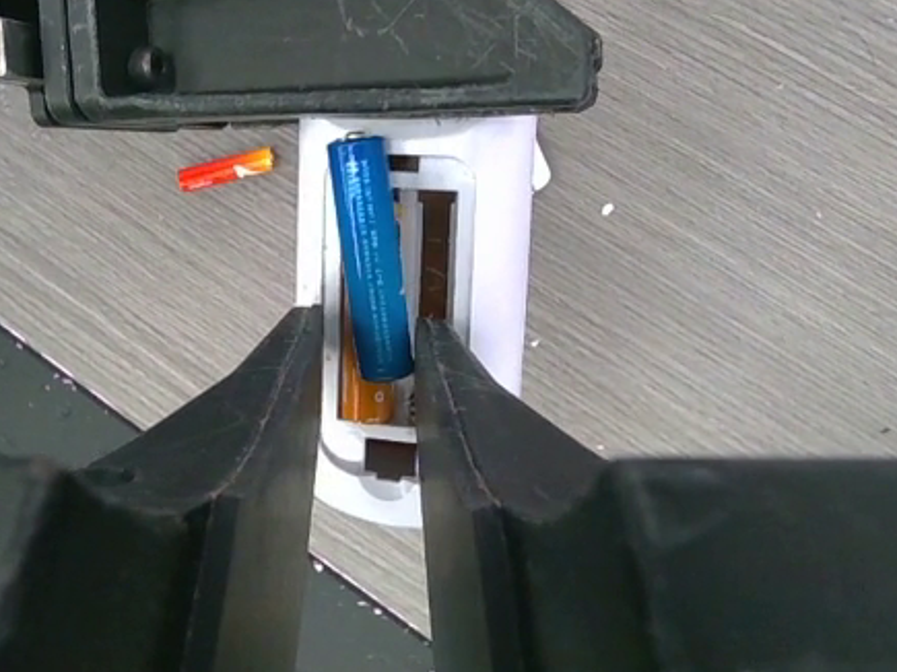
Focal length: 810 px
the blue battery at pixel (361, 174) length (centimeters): 4
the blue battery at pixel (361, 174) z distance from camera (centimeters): 14
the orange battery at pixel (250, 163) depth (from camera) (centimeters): 34
